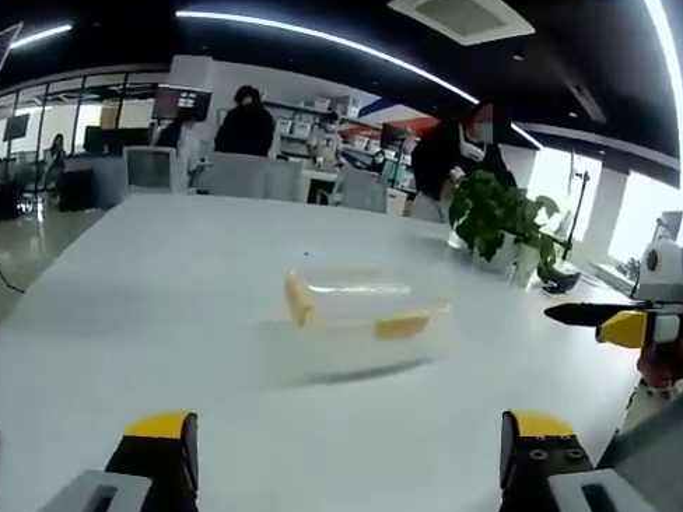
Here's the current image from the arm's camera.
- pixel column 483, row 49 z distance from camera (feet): 11
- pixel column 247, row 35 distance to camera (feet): 13
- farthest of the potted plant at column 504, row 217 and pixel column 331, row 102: pixel column 331, row 102
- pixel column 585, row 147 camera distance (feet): 14
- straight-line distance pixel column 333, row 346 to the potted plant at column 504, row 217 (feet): 2
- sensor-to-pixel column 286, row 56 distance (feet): 15
